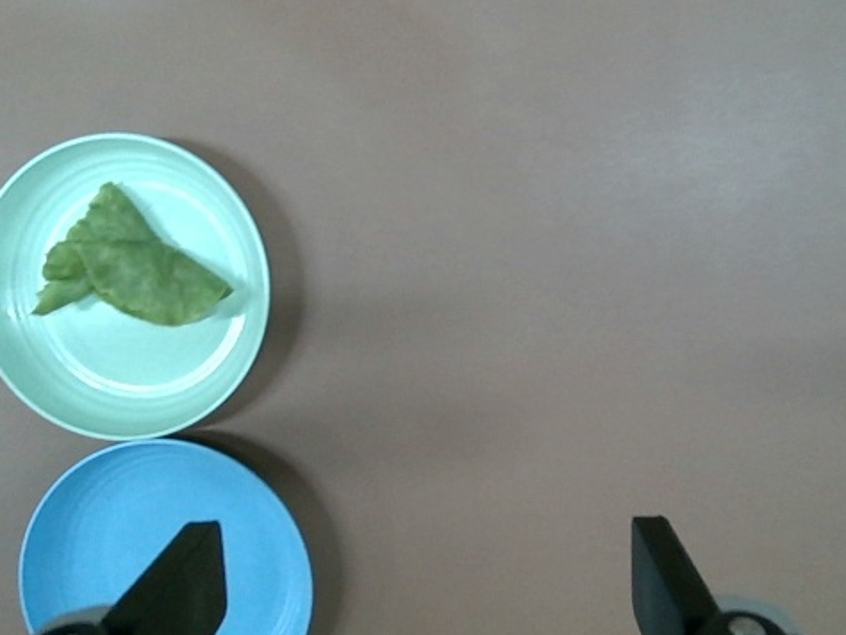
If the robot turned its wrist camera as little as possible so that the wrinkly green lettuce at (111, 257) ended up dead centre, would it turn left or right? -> left
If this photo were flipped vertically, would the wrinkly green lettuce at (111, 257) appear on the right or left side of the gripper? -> left
